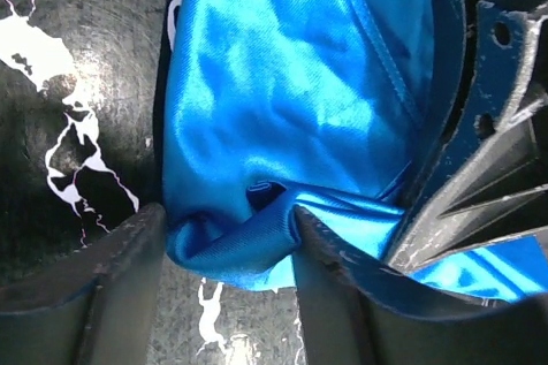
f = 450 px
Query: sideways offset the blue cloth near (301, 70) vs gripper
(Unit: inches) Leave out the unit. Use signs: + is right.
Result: +1.1
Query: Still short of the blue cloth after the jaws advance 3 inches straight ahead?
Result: no
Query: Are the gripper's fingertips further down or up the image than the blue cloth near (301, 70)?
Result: down
